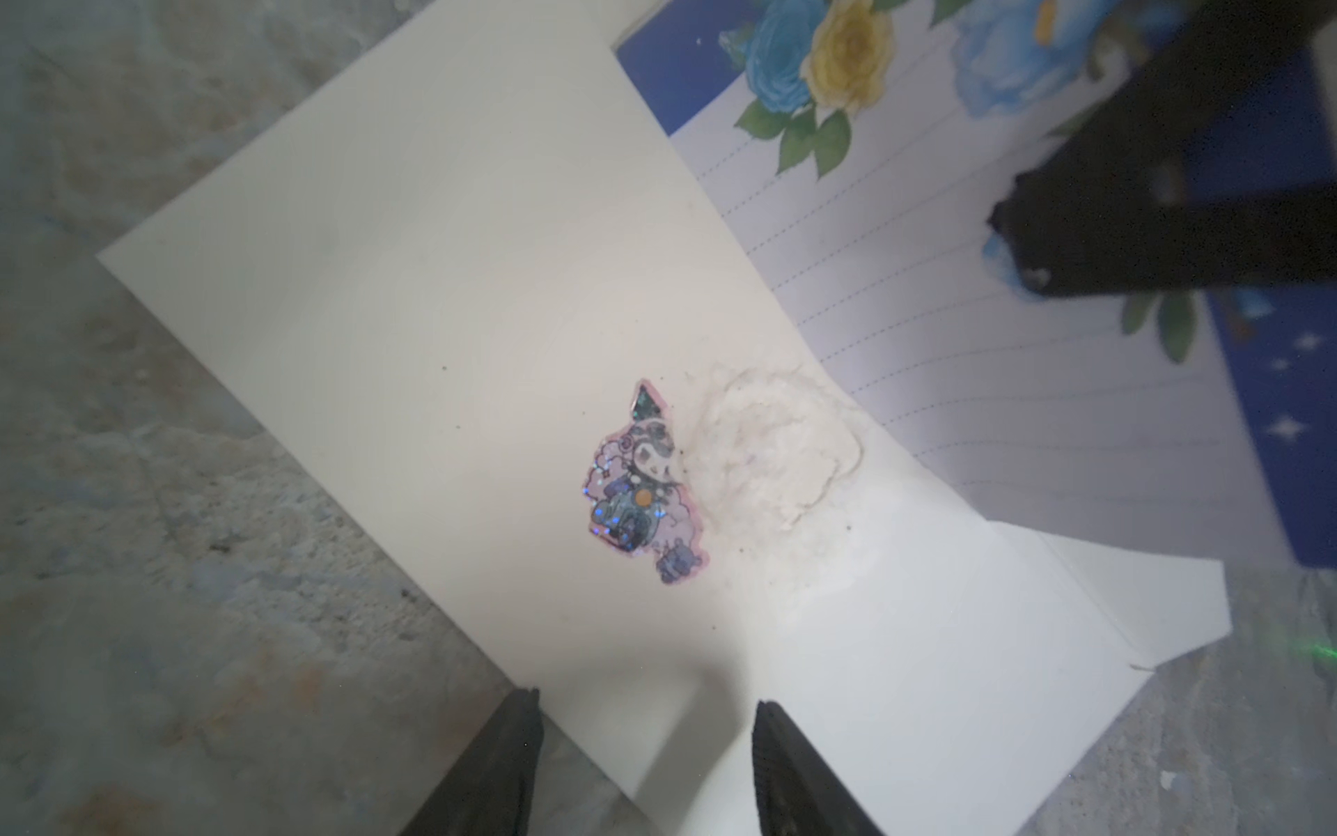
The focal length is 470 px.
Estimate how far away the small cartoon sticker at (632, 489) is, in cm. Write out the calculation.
Real size: about 2.0 cm
Edges: (590, 502), (674, 477)
Size in the image = sqrt((674 - 590)^2 + (502 - 477)^2) = 88 px
Depth = focal length * real size / size in the image = 470 * 2.0 / 88 = 10.7 cm
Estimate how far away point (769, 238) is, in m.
0.11
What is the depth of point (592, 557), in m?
0.10
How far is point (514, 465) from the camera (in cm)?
9.9
